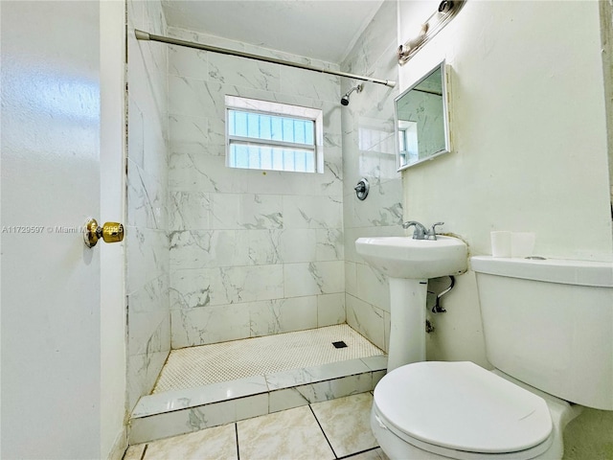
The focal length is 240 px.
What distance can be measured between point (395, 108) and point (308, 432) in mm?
1753

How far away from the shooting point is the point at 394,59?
1492 mm

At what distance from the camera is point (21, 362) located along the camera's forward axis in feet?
0.95

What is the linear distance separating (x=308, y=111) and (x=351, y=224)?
1.06 meters

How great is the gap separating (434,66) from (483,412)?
1.40 m

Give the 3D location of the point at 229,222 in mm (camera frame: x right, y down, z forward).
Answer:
(-590, -55, 1856)

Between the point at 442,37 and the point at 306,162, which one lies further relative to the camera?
the point at 306,162

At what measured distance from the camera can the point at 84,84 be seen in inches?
18.2

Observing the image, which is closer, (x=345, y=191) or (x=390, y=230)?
(x=390, y=230)

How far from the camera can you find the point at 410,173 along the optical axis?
140cm

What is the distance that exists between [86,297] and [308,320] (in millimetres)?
1734

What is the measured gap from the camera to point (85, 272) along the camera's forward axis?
47cm

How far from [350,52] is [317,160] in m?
0.88

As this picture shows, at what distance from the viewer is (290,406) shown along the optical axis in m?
1.21

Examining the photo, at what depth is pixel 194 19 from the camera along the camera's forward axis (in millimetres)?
1692

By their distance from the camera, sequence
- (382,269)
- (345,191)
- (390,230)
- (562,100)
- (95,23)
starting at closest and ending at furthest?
(95,23)
(562,100)
(382,269)
(390,230)
(345,191)

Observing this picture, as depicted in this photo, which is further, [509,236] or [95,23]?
[509,236]

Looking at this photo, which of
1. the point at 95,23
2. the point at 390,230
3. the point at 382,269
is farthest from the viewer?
the point at 390,230

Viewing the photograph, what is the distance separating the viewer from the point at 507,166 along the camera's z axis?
92 cm

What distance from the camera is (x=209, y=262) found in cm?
181

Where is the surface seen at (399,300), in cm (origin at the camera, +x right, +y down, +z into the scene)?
(43, 32, 111)

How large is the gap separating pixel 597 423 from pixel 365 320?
3.91 feet

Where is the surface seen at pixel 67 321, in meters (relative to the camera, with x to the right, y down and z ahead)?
(-0.39, 0.15, 0.40)
